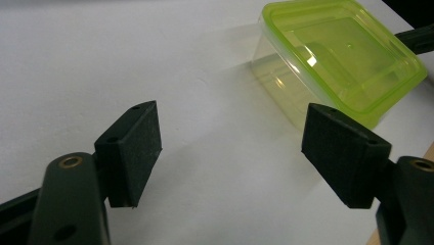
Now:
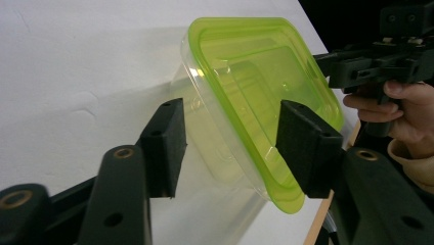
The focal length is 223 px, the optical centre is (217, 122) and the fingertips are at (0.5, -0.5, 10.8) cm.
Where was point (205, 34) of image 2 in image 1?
[275, 14]
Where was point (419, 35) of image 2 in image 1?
out of view
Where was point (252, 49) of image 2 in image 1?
[315, 23]
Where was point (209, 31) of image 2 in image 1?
[277, 11]
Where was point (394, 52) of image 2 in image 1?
out of view
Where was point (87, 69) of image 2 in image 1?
[197, 57]
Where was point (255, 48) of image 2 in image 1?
[319, 21]
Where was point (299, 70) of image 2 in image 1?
[363, 34]
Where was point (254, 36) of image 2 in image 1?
[315, 13]
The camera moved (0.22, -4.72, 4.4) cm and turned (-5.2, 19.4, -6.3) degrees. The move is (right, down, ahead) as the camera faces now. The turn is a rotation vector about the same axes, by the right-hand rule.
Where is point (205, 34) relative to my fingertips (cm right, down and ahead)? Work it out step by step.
In image 1: (275, 14)
Lens distortion: small
Without the rotation = (275, 14) rotated by (5.2, -19.4, 6.3) degrees = (212, -4)
Parallax in y = -4 - 34 = -38 px
Pixels from centre = -4 - 122 = -126 px
Depth = (focal length * move down - pixels from centre * move ahead) / parallax = (223 * (-4.72) - (-126) * 4.4) / (-38) = (-1052.56 - (-554.4)) / (-38) = -498.16 / (-38) = 13.1 cm
Right of the camera = (x - centre x) * depth / focal length = (205 - 217) * 13.1 / 223 = -0.7 cm
Down from the camera = (y - centre y) * depth / focal length = (34 - 122) * 13.1 / 223 = -5.2 cm
From the fingertips = (right, down, depth) - fingertips = (-0.7, -5.2, 13.1) - (0.5, -0.5, 10.8) = (-1.2, -4.7, 2.3) cm
If I closed now, would that point be between the fingertips? no
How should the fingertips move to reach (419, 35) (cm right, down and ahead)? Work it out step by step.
In image 1: out of view, so can't triangulate
Depth by eye ~ 21.4 cm
Right of the camera ~ 19.6 cm
Down from the camera ~ -8.5 cm
From the fingertips = (right, down, depth) - fingertips = (19.6, -8.5, 21.4) - (0.5, -0.5, 10.8) = (19.1, -8.0, 10.6) cm
If I closed now, would that point be between the fingertips? no
